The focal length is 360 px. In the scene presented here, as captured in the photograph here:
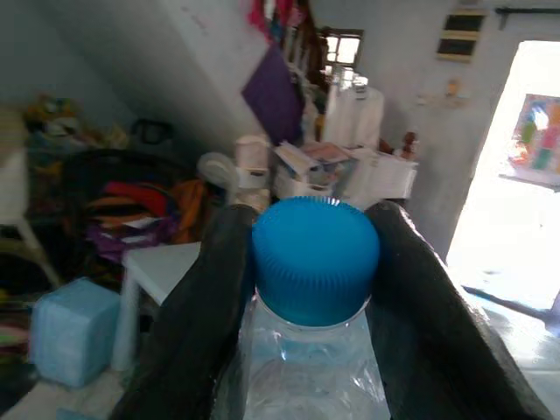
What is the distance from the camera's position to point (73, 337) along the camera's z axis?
3.321ft

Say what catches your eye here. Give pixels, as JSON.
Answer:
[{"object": "clear bottle", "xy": [305, 385]}]

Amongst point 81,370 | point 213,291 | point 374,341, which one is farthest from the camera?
point 81,370

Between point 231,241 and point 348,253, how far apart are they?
24 mm

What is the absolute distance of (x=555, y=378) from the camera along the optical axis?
1.524 feet

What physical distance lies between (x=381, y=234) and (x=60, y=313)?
1.167m

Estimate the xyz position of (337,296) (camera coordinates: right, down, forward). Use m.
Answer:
(0.012, 0.019, 0.072)

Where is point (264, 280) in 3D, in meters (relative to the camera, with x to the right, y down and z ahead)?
(-0.003, 0.016, 0.076)

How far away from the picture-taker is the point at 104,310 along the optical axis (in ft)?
3.468

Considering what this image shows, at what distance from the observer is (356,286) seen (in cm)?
7.3

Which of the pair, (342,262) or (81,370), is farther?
(81,370)

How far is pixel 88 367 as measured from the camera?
1.044 metres

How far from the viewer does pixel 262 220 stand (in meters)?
0.082

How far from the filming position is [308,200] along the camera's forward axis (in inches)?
3.33

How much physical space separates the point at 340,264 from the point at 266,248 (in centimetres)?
1.6

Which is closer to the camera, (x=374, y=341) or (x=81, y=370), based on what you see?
(x=374, y=341)

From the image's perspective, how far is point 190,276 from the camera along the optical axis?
0.068 metres

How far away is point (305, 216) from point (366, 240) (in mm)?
14
